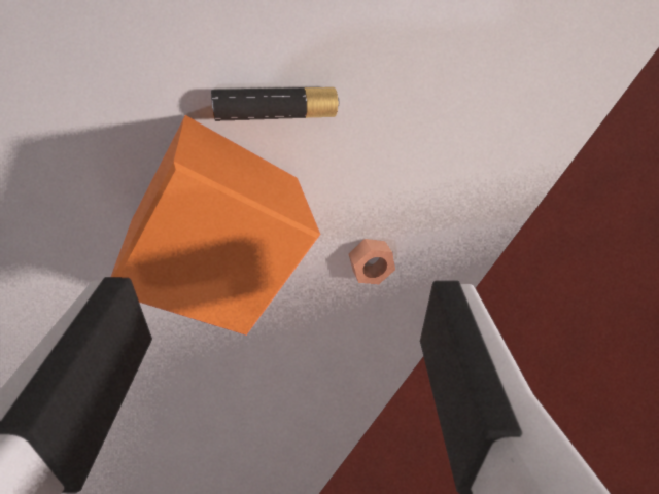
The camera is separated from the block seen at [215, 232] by 116 millimetres.
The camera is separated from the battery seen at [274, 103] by 136 millimetres.
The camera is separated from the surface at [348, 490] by 869 millimetres.
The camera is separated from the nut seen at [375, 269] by 196 millimetres.
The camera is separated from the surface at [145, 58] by 129 millimetres.
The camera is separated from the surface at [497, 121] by 172 millimetres.
